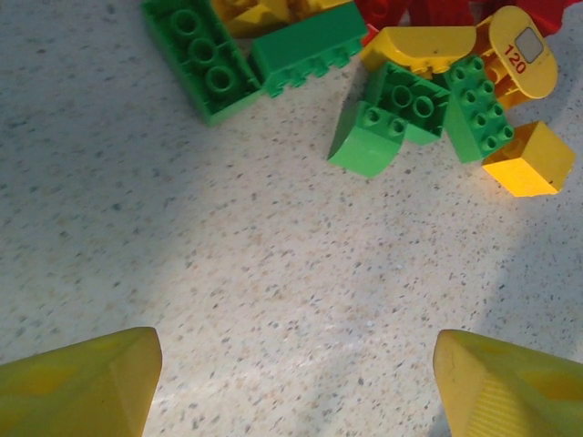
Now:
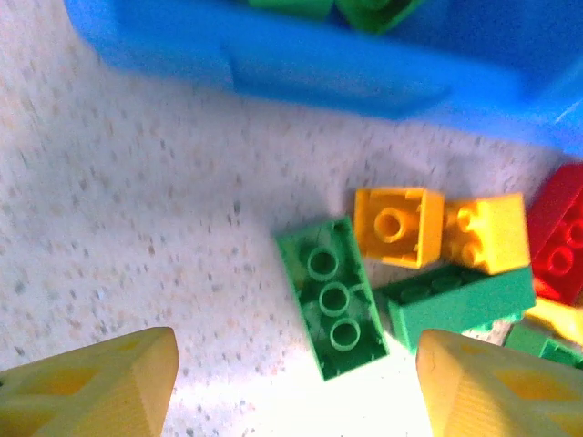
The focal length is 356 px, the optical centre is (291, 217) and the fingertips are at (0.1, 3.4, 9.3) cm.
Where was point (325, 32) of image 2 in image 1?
out of view
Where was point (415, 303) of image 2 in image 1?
[267, 35]
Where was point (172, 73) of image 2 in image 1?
out of view
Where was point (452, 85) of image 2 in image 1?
out of view
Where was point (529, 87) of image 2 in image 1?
out of view
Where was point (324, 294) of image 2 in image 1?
[194, 48]
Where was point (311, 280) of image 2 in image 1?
[179, 36]
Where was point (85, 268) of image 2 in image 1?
out of view
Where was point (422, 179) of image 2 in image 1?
out of view
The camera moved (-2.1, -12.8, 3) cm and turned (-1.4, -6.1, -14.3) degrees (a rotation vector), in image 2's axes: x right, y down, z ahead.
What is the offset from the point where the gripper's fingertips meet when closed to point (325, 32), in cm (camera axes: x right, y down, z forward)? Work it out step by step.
Same point in image 1: out of view, so can't triangulate
Depth ≈ 10.5 cm
Right of the camera = (x − centre x) × depth / focal length = (325 − 291) × 10.5 / 356 = 1.0 cm
Down from the camera = (y − centre y) × depth / focal length = (32 − 217) × 10.5 / 356 = -5.5 cm
From the fingertips = (right, down, depth) − fingertips = (1.0, -5.5, 10.5) − (0.1, 3.4, 9.3) = (0.9, -8.9, 1.2) cm
Would the fingertips close on that exact spot? no
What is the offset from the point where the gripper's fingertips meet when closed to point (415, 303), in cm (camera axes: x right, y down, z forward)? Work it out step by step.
Same point in image 1: (267, 35)
Lens distortion: small
Without the rotation = (267, 35) rotated by (1.4, 6.1, 14.3) degrees = (352, 27)
Parallax in y = 27 − 303 = -276 px
Pixels from centre = 27 − 217 = -190 px
Depth = (focal length × move down − pixels from centre × move ahead) / parallax = (356 × (-12.8) − (-190) × 3) / (-276) = (-4556.8 − (-570)) / (-276) = -3986.8 / (-276) = 14.4 cm
Right of the camera = (x − centre x) × depth / focal length = (415 − 291) × 14.4 / 356 = 5.0 cm
Down from the camera = (y − centre y) × depth / focal length = (303 − 217) × 14.4 / 356 = 3.5 cm
From the fingertips = (right, down, depth) − fingertips = (5.0, 3.5, 14.4) − (0.1, 3.4, 9.3) = (4.9, 0.1, 5.1) cm
Would the fingertips close on that exact spot? no
